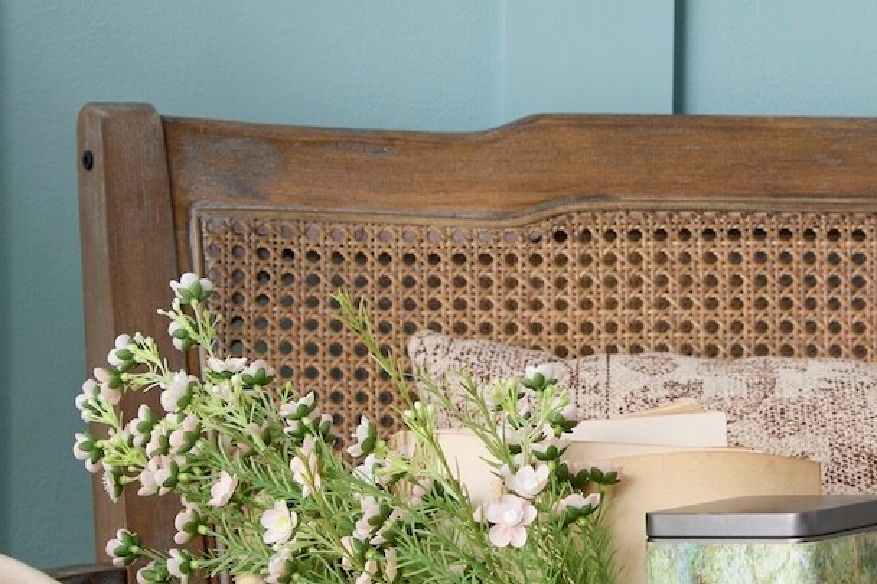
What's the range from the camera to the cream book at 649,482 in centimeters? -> 102.5 centimetres
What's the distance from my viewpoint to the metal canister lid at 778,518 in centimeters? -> 91.4 centimetres
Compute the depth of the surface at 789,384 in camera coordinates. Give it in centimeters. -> 137.0 centimetres
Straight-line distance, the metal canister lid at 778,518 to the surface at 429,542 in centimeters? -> 17.4 centimetres
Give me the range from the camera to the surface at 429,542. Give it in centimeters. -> 98.4 centimetres
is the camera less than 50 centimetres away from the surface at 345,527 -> no
